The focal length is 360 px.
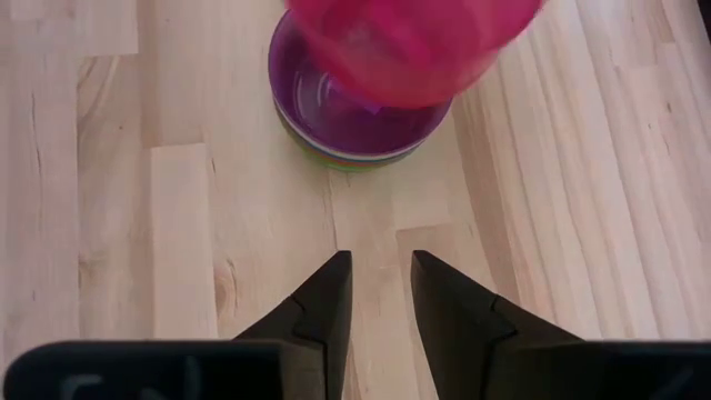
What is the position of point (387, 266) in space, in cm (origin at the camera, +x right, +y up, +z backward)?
(2.7, -5.0, -28.1)

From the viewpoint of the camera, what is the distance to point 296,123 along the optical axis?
22.6cm

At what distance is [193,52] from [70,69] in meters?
0.094

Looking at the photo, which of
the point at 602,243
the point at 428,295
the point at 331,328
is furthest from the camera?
the point at 602,243

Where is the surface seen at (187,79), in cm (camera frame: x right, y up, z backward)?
(-13.3, 9.9, -28.7)

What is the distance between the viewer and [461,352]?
75mm

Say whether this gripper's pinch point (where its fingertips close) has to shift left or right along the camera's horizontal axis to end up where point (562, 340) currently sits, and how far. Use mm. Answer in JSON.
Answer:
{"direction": "right", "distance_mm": 24}

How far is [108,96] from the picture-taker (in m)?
0.278

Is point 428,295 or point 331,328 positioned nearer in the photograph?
point 331,328

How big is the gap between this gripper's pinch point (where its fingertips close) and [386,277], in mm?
176

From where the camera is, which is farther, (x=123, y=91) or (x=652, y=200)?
(x=652, y=200)

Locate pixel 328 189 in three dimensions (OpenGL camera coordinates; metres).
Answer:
(-0.019, 0.010, -0.286)

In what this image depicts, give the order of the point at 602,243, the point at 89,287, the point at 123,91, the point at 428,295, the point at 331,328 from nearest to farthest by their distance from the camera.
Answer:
the point at 331,328
the point at 428,295
the point at 89,287
the point at 123,91
the point at 602,243

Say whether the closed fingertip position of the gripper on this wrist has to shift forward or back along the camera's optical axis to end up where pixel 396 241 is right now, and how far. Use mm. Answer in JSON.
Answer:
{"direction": "forward", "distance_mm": 176}

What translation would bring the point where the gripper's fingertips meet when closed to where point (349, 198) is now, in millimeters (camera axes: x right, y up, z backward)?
(-13, 22, -177)

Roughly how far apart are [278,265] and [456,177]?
0.161 meters

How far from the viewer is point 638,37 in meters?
0.351

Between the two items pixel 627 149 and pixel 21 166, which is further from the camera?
pixel 627 149

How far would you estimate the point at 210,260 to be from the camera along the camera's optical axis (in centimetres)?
26.6

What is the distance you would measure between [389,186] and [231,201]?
124mm

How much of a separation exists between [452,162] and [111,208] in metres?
0.268

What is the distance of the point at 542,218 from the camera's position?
0.998ft

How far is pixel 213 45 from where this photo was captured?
295 mm

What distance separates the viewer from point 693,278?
0.319 metres

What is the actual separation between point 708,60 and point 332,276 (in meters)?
0.477

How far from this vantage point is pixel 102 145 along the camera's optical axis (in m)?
0.271

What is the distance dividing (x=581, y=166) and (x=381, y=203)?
186 mm
